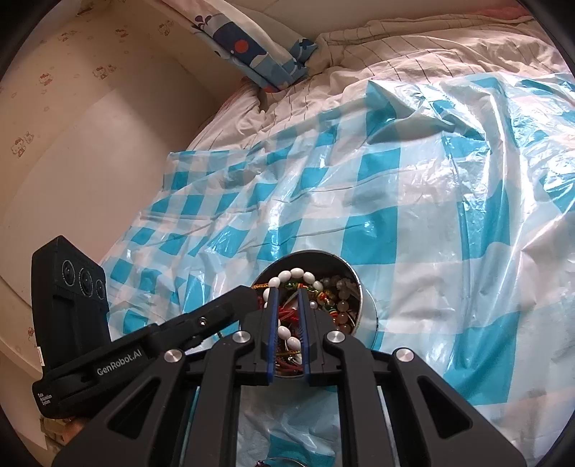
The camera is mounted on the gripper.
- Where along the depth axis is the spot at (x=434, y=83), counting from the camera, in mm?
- Around 235 millimeters.
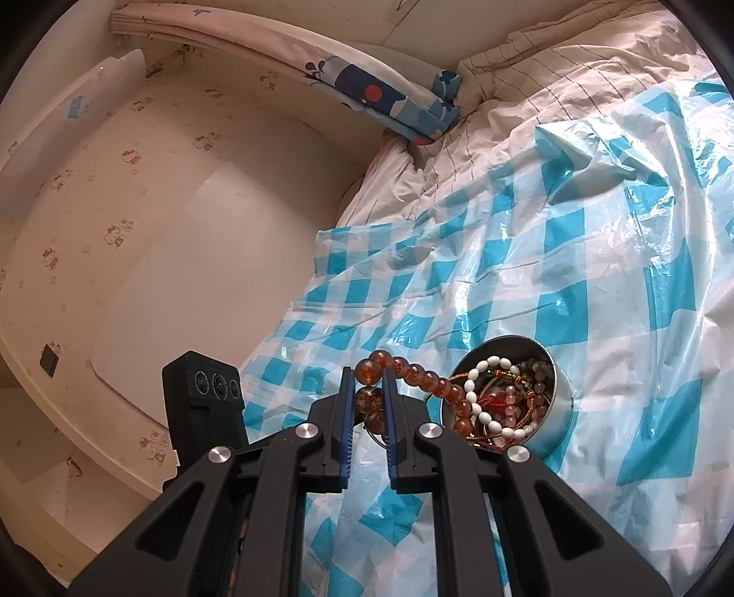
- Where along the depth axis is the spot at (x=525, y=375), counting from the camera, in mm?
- Around 188 millimeters.
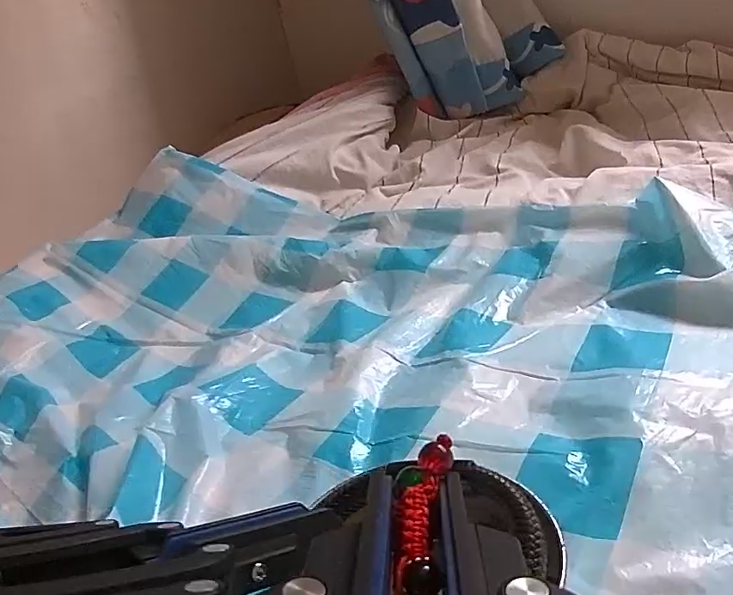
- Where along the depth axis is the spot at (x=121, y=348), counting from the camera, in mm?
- Around 469 millimeters.
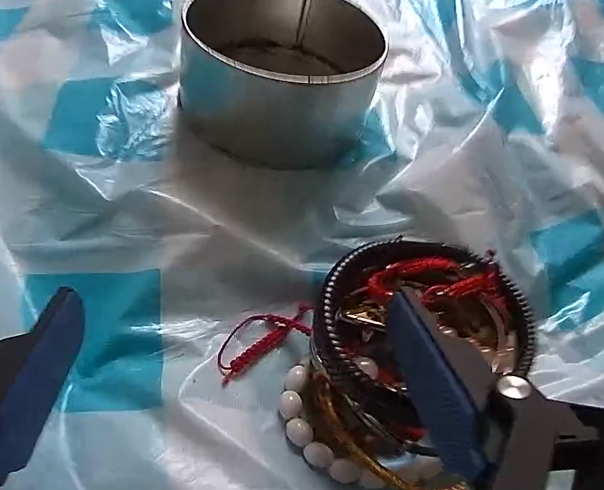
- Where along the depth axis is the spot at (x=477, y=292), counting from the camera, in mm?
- Around 155 millimeters.
